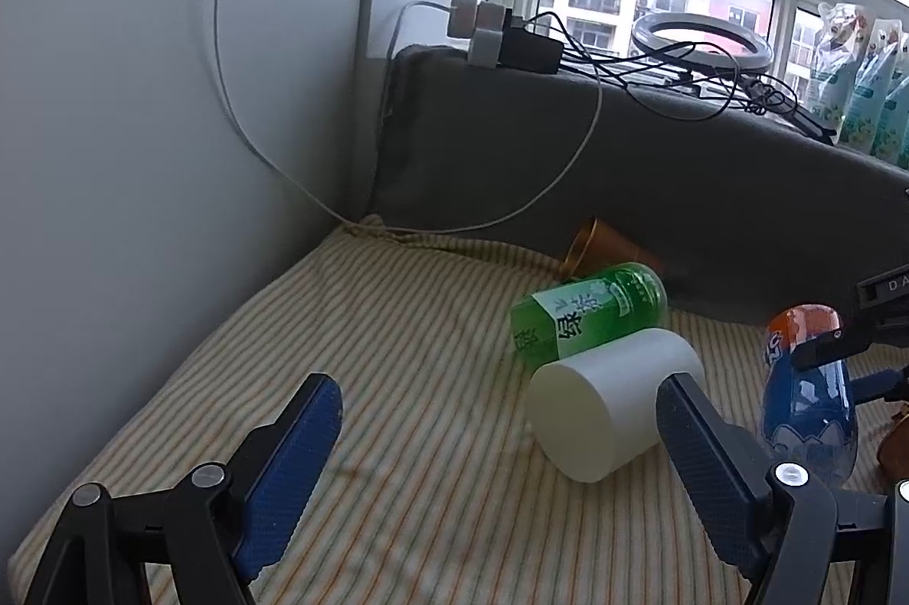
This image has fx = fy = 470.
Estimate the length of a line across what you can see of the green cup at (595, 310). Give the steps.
True span ≈ 12.4 cm
Edges: (512, 339), (662, 287)
Span in pixels = sqrt((662 - 512)^2 + (339 - 287)^2) = 159 px
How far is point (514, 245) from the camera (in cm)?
50.9
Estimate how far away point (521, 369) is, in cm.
34.0
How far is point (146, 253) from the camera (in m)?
0.273
